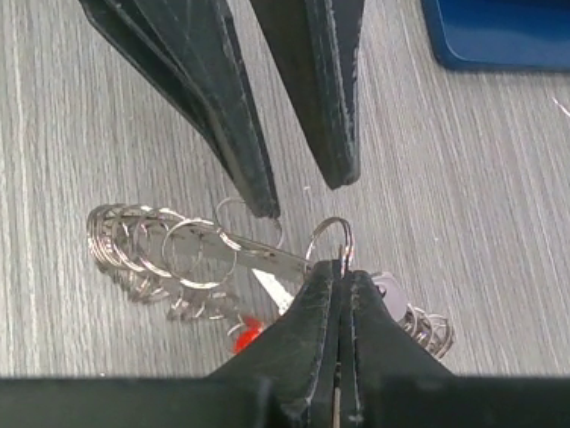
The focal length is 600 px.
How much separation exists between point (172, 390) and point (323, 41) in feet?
0.388

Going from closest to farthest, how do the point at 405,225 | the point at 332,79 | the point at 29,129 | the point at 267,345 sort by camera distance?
the point at 267,345 < the point at 332,79 < the point at 29,129 < the point at 405,225

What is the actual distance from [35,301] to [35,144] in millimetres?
78

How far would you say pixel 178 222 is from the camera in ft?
1.014

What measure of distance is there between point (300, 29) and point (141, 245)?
18.5cm

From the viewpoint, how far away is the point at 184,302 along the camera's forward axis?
0.306m

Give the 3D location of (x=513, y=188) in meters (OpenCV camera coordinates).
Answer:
(0.148, -0.016, 0.370)

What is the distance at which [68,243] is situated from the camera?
30.4 cm

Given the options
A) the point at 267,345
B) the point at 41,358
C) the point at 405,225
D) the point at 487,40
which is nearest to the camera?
the point at 267,345

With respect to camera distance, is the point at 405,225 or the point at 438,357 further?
the point at 405,225

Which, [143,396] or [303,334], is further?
[303,334]

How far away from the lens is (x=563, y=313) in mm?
357

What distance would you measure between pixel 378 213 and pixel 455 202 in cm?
5.3

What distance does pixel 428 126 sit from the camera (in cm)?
36.6

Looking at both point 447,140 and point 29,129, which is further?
point 447,140

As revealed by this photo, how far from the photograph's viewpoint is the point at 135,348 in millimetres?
299

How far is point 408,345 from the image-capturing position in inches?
3.58

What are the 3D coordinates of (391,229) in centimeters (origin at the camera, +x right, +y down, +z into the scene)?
(6.3, 0.9, 34.4)

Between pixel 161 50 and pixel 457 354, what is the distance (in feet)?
0.843

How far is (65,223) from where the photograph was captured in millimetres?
306

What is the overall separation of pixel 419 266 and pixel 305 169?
87mm

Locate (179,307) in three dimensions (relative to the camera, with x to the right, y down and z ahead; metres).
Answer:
(-0.052, 0.047, 0.306)

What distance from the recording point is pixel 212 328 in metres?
0.309
